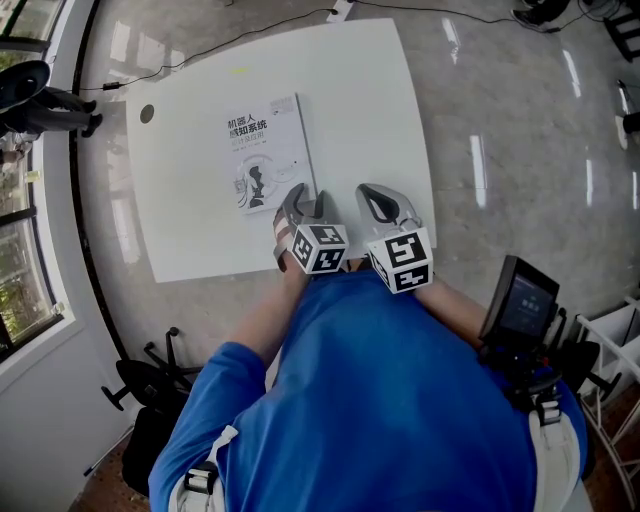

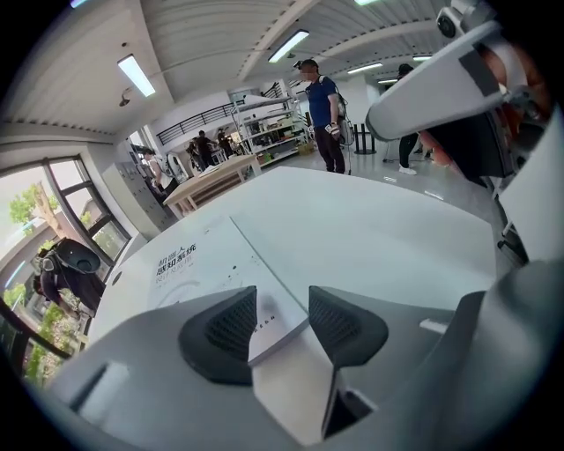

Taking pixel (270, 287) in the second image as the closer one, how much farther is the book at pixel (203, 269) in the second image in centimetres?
4.2
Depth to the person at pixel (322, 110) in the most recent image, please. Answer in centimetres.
132.5
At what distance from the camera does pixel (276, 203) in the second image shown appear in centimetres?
28.0
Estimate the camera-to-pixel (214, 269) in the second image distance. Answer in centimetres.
16.0
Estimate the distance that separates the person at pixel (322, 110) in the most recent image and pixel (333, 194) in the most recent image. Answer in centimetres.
177.6
